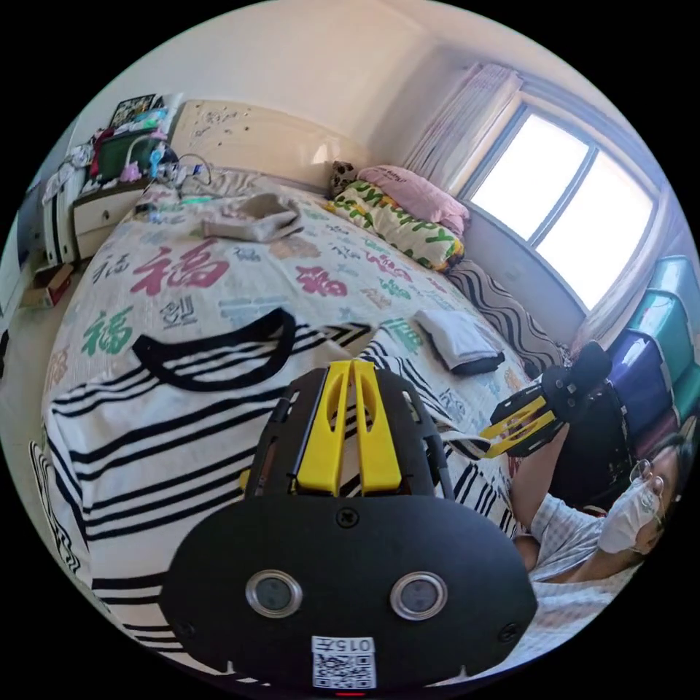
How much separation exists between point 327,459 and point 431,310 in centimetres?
53.7

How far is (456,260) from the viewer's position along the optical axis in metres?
1.182

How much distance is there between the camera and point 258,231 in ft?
1.451

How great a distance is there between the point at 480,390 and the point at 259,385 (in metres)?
0.513

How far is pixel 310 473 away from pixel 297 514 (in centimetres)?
1.8

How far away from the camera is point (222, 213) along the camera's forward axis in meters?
0.439

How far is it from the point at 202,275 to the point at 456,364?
57.1 centimetres

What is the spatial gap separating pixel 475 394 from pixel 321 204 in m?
1.326

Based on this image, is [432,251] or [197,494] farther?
[432,251]

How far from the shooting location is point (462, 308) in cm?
88.7

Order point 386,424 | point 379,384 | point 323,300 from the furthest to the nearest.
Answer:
point 323,300 > point 379,384 > point 386,424

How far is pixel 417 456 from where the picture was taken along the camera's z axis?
0.220 feet

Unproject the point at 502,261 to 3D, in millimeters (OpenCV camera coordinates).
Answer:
(1100, -701, 1170)

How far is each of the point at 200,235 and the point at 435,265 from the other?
1.109 meters

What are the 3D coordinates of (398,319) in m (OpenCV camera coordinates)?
(0.111, -0.093, 0.492)

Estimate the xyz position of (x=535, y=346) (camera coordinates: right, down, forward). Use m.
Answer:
(1.051, -0.057, 0.898)

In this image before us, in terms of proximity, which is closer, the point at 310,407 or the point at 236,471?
the point at 310,407

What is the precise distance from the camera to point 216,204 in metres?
0.571

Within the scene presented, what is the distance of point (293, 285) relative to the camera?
0.407m

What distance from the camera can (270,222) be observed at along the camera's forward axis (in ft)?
1.501

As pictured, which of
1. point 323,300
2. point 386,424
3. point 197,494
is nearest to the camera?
point 386,424

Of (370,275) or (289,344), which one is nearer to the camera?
(289,344)

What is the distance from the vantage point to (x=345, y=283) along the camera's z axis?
50.3cm
